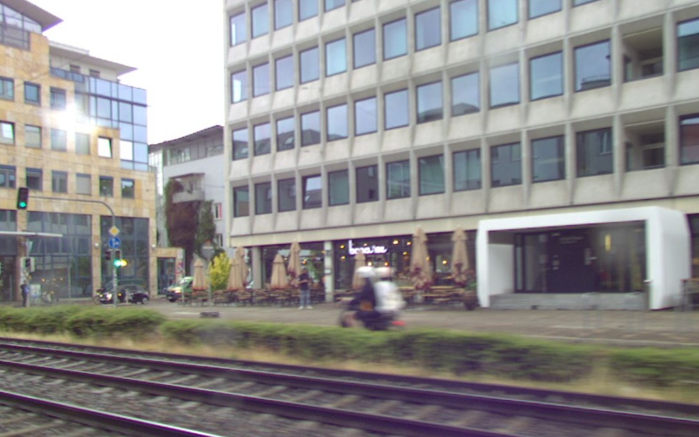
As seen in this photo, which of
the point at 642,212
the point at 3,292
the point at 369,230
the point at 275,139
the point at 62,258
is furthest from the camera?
the point at 62,258

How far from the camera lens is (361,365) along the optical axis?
10206mm

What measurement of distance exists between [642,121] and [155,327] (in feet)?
65.1

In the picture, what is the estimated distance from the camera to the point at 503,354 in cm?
892

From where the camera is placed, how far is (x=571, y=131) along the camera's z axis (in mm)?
27543

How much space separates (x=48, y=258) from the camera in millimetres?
53956

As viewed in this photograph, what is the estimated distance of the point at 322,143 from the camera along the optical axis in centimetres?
3590

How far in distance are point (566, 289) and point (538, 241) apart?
349 centimetres

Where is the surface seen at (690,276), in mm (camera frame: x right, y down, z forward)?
(12075, 2010, 24323)

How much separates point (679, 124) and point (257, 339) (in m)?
19.8

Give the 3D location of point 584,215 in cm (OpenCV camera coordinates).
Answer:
(804, -9, 2357)

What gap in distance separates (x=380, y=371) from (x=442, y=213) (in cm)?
2176

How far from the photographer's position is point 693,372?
7593 mm

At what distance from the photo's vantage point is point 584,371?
325 inches

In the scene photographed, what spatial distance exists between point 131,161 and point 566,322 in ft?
161

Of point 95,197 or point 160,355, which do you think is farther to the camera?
point 95,197

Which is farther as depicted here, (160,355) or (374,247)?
(374,247)

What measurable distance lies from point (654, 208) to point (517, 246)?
5203 mm

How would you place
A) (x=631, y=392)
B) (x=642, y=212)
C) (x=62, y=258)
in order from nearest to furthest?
1. (x=631, y=392)
2. (x=642, y=212)
3. (x=62, y=258)

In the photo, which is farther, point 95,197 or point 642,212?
point 95,197

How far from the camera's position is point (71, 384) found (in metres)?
10.1

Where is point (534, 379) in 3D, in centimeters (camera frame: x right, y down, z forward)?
(234, 197, 851)

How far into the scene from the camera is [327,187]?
35.8 meters
